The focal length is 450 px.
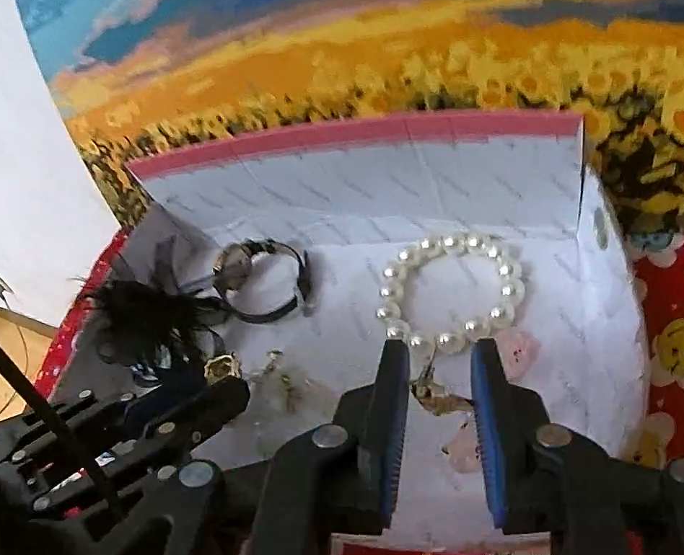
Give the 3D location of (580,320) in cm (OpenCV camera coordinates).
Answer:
(10.8, 2.2, 18.2)

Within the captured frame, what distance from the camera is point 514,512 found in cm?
6.4

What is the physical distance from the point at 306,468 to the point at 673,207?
0.216 m

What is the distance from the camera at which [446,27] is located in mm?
164

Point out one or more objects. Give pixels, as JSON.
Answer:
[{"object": "gold clasp", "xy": [436, 393]}]

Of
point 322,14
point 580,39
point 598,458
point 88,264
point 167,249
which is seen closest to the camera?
point 598,458

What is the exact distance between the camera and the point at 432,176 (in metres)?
0.207

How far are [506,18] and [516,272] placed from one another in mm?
121

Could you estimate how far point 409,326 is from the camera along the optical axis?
0.701 ft

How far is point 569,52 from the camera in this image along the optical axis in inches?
5.92

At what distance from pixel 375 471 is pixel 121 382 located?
0.778 ft

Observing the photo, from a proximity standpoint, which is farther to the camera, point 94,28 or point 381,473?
point 94,28

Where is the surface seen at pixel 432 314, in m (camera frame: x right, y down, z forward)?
(0.044, 0.019, 0.215)

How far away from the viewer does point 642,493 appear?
0.059 meters

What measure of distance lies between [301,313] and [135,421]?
4.42 inches

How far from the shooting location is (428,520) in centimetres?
15.7

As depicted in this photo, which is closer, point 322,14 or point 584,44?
point 584,44

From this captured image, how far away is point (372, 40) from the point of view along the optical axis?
18.0cm
